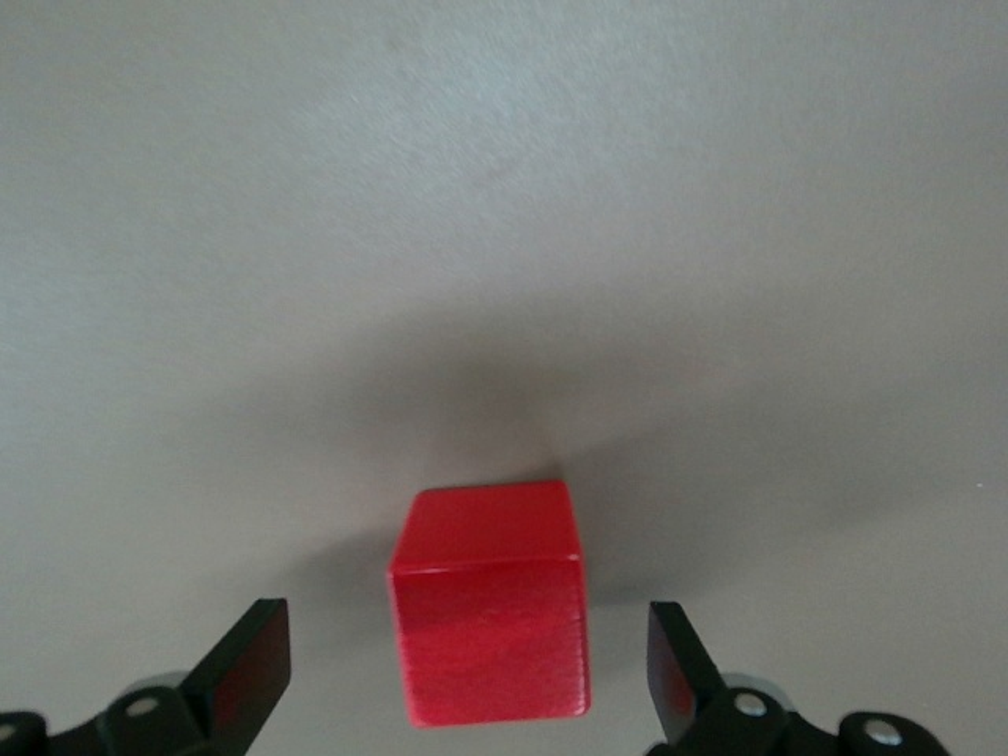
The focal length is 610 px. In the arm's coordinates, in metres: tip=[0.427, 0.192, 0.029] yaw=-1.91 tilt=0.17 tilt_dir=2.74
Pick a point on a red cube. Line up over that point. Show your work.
Red cube: at (490, 624)
Where the gripper would land: (470, 615)
Error right in the picture ≈ 0.006 m
Error up in the picture ≈ 0.015 m
Picture right, in the arm's axes = (cos(yaw), sin(yaw)) = (cos(-1.91), sin(-1.91)) = (-0.333, -0.943)
Picture up, in the arm's axes = (-sin(yaw), cos(yaw)) = (0.943, -0.333)
Move = error right × picture right + error up × picture up = 0.006 × (-0.333, -0.943) + 0.015 × (0.943, -0.333) = (0.012, -0.011) m
New position = tip + move = (0.427, 0.192) + (0.012, -0.011) = (0.439, 0.181) m
Distance to move = √(0.012² + (-0.011)²) = 0.016 m
Already lined up (within 0.02 m)? 0.016 < 0.02, so yes
